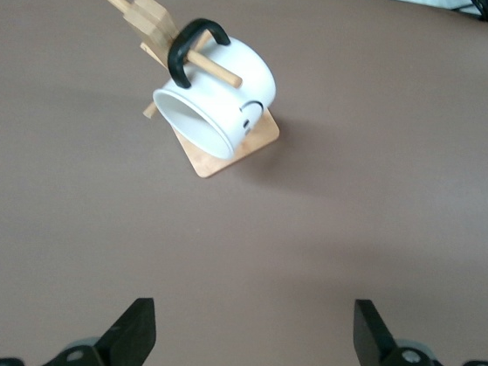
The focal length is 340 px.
The depth of the mug is 30 centimetres.
The true width of the mug is 10 centimetres.
